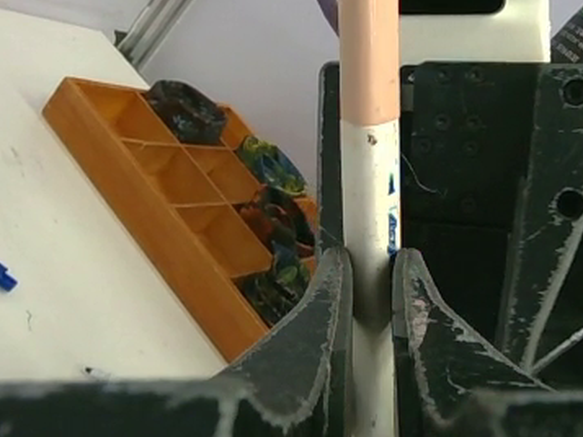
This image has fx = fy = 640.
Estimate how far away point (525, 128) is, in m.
0.195
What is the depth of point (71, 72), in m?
0.713
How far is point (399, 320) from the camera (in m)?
0.105
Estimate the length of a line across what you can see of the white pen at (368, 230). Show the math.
Physical size ≈ 1.2 cm
Endpoints: (343, 231), (398, 230)
Size in the image = sqrt((398 - 343)^2 + (231 - 230)^2) = 55 px
